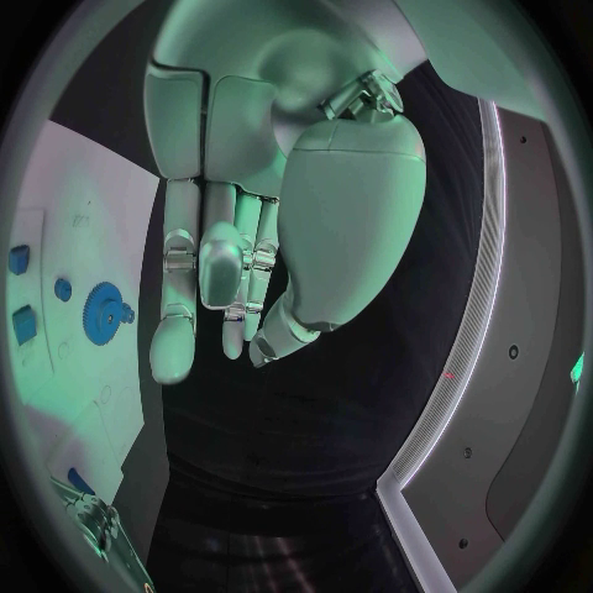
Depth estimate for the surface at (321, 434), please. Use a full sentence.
The distance from the camera to the surface at (321, 434) comes out to 70.7 centimeters.

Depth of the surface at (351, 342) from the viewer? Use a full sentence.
From the viewpoint of this photo, the surface at (351, 342) is 65.0 centimeters away.

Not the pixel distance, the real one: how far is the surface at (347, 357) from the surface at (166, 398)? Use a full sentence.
The vector from the surface at (347, 357) to the surface at (166, 398) has a length of 83.6 centimeters.

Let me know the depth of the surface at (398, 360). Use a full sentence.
Relative to the camera, the surface at (398, 360) sits at a depth of 72.6 centimeters.

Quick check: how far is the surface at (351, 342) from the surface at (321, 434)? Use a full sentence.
The 3D distance between the surface at (351, 342) and the surface at (321, 434) comes to 40.5 centimeters.

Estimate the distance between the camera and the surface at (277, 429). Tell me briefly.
The surface at (277, 429) is at a depth of 65.5 centimeters.

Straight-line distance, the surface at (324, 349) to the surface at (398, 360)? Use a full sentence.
The estimated distance from the surface at (398, 360) to the surface at (324, 349) is 43.0 centimeters.

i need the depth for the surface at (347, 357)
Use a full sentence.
The surface at (347, 357) lies at roughly 65.8 centimeters from the camera.

